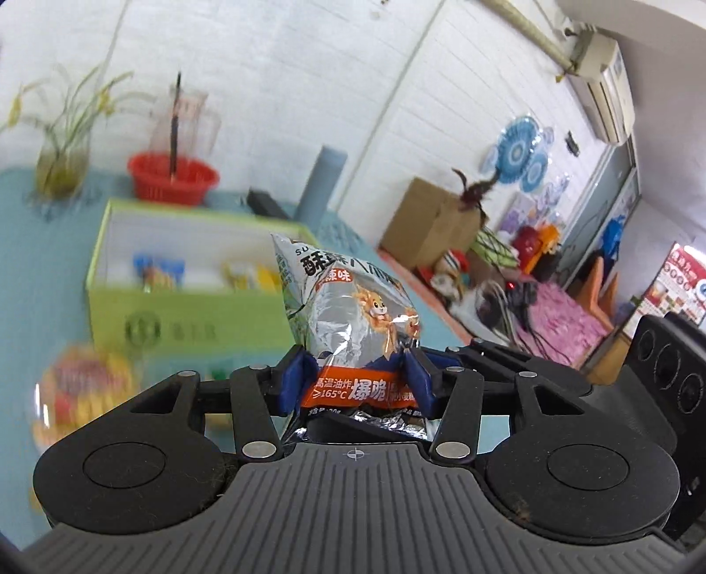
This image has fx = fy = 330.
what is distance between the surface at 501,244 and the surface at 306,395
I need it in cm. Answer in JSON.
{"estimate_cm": 127.1}

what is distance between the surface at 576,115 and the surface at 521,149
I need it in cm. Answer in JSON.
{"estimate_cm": 51.5}

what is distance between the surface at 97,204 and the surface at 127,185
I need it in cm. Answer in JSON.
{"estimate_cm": 10.3}

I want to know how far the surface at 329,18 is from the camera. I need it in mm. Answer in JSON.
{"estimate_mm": 556}

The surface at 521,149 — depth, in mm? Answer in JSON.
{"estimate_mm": 1176}

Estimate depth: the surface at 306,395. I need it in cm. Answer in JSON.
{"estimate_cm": 12.1}

